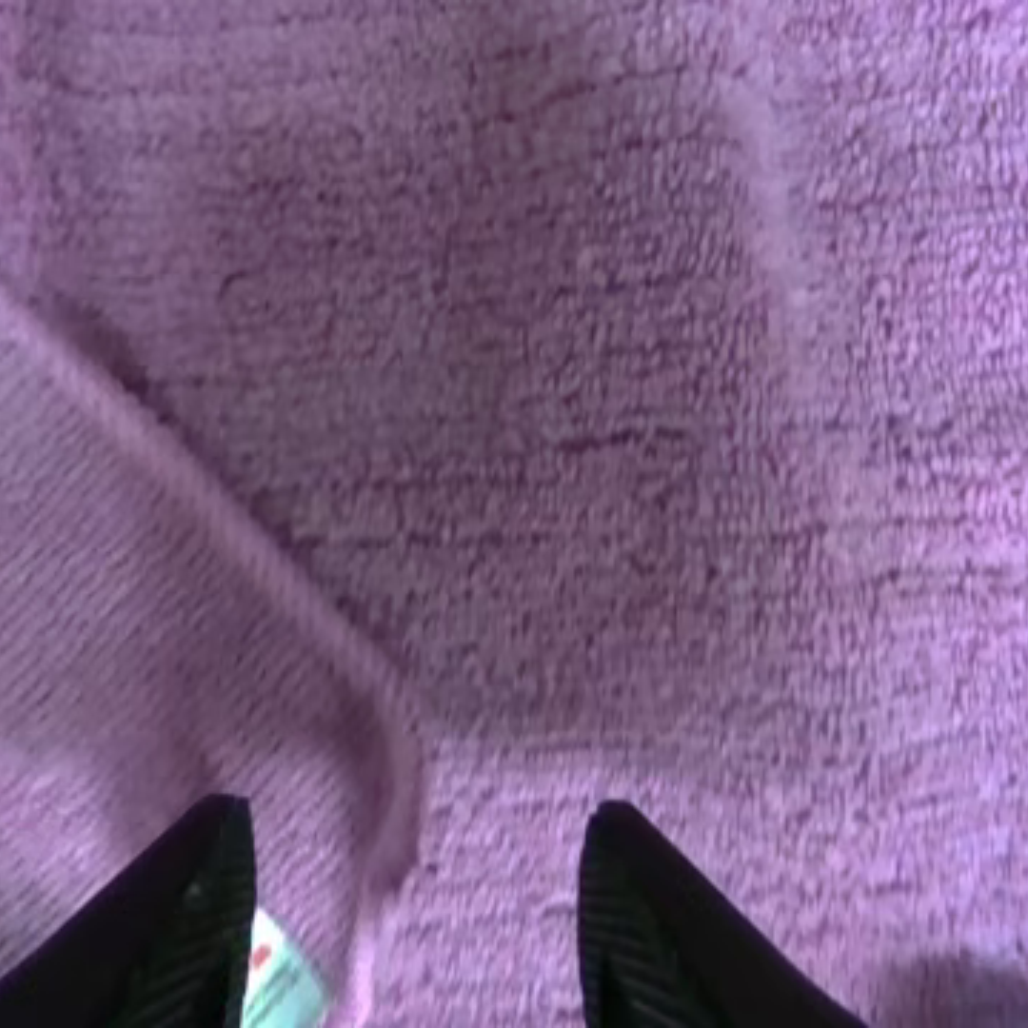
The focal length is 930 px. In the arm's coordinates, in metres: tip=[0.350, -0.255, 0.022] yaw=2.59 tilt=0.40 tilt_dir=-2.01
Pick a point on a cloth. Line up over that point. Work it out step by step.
Cloth: pixel (689, 429)
Going straight down, the gripper lands at: (415, 754)
Offset right in the picture ~ 0.035 m
Offset up in the picture ~ 0.044 m
Picture right, in the arm's axes = (cos(yaw), sin(yaw)) = (cos(2.59), sin(2.59)) = (-0.852, 0.524)
Picture up, in the arm's axes = (-sin(yaw), cos(yaw)) = (-0.524, -0.852)
Move = offset right * picture right + offset up * picture up = 0.035 * (-0.852, 0.524) + 0.044 * (-0.524, -0.852) = (-0.053, -0.019) m
Target = tip + move = (0.350, -0.255) + (-0.053, -0.019) = (0.297, -0.274) m
Distance to move = sqrt((-0.053)**2 + (-0.019)**2) = 0.056 m
Already lined up (within 0.02 m)? 0.056 >= 0.02, so no
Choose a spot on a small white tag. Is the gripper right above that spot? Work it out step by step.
Small white tag: pixel (295, 969)
Going straight down, the gripper lands at: (415, 754)
Offset right in the picture ~ -0.017 m
Offset up in the picture ~ -0.030 m
Picture right, in the arm's axes = (cos(yaw), sin(yaw)) = (cos(2.59), sin(2.59)) = (-0.852, 0.524)
Picture up, in the arm's axes = (-sin(yaw), cos(yaw)) = (-0.524, -0.852)
Move = offset right * picture right + offset up * picture up = -0.017 * (-0.852, 0.524) + (-0.030) * (-0.524, -0.852) = (0.030, 0.017) m
Target = tip + move = (0.350, -0.255) + (0.030, 0.017) = (0.380, -0.238) m
Distance to move = sqrt(0.030**2 + 0.017**2) = 0.034 m
Lined up (within 0.02 m)? 0.034 >= 0.02, so no
